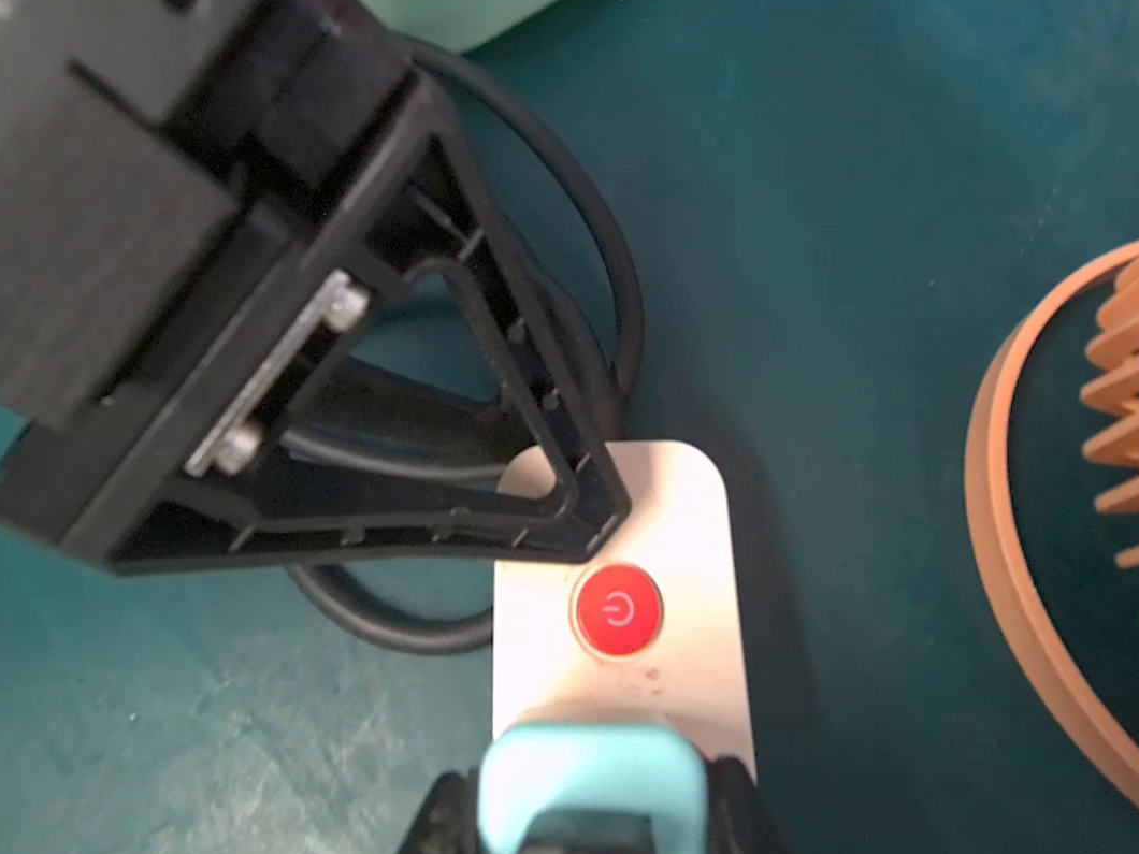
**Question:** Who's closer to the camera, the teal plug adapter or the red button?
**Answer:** The teal plug adapter.

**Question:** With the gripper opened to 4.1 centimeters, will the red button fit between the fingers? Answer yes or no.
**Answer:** Yes.

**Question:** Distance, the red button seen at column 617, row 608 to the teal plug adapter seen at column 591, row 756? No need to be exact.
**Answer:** About 5 centimeters.

